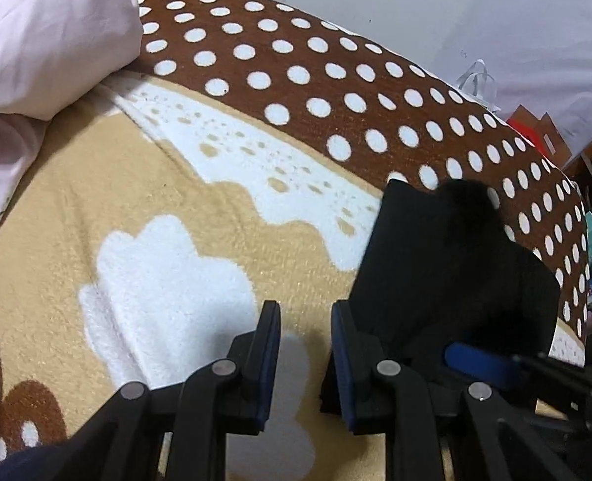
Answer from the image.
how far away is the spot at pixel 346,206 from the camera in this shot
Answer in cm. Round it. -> 26 centimetres
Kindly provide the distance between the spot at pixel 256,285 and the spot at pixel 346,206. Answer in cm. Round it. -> 10 centimetres
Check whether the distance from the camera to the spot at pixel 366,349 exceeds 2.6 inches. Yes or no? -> Yes
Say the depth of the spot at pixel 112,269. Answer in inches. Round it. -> 7 inches
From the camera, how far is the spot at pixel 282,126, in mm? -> 268 millimetres
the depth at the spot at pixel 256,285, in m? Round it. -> 0.21 metres
